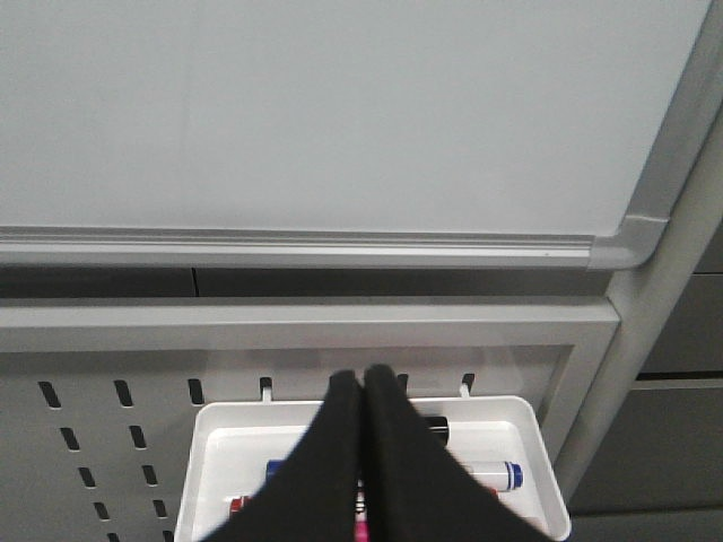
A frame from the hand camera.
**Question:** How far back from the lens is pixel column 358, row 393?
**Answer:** 100 mm

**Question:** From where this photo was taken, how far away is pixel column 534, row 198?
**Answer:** 249 mm

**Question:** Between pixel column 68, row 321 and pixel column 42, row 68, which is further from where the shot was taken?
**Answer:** Pixel column 68, row 321

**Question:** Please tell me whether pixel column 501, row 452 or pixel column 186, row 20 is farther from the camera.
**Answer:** Pixel column 501, row 452

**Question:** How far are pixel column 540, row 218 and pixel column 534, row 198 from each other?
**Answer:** 13 mm

